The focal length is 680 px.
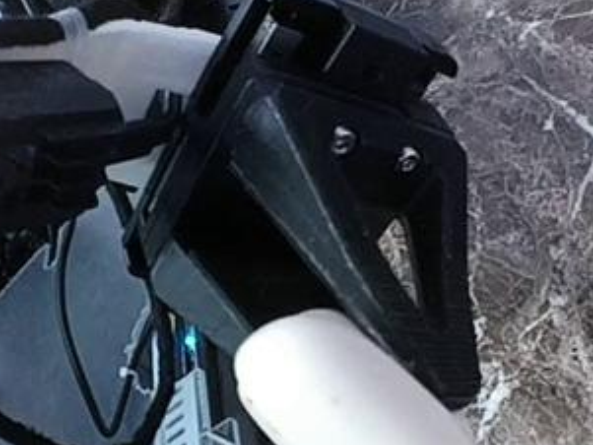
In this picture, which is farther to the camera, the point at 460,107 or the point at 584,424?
the point at 460,107

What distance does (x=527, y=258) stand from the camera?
0.304 m

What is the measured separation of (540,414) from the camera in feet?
0.837

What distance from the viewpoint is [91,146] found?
14.2 centimetres

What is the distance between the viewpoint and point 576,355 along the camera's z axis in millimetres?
259

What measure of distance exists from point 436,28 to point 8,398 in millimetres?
506

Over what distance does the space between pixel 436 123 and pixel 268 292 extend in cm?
6.5

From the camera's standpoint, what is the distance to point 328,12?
16.1 cm

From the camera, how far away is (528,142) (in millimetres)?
342

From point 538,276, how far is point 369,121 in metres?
0.168

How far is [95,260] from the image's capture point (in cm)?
61.9

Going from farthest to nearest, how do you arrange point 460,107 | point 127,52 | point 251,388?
point 460,107, point 127,52, point 251,388

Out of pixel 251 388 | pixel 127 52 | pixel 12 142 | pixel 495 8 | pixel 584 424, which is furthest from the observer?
pixel 495 8

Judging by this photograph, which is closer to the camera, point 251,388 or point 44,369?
point 251,388

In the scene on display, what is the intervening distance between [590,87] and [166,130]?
0.828 ft

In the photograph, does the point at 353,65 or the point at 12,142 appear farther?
the point at 353,65

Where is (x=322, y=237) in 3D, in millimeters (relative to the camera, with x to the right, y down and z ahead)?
(5, 3, 140)

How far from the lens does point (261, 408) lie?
10.6 centimetres

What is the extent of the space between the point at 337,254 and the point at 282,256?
0.048 meters

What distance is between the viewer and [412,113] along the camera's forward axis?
0.585 ft

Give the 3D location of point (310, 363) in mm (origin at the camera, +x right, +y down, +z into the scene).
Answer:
(2, 22, 104)

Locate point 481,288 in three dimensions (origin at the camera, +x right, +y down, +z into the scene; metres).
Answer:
(0.088, 0.030, 0.311)

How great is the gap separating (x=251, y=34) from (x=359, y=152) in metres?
0.041
